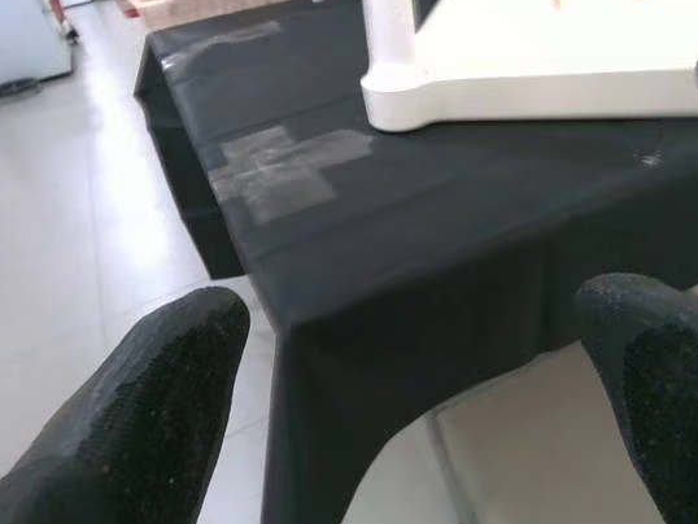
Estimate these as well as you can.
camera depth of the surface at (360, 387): 0.278 meters
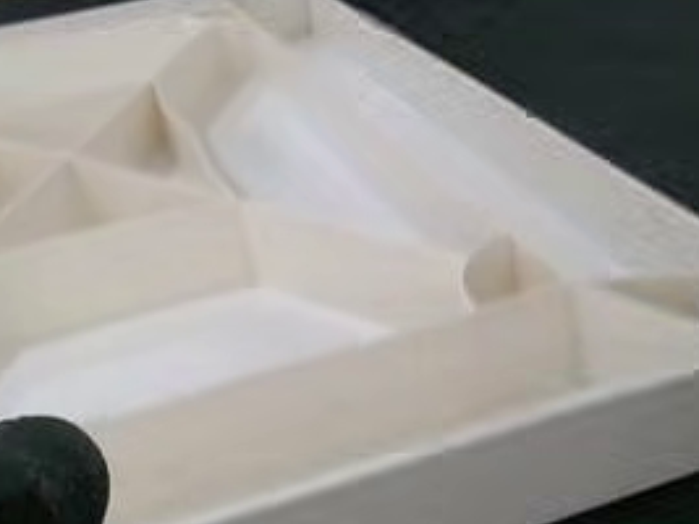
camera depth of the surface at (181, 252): 0.386 meters
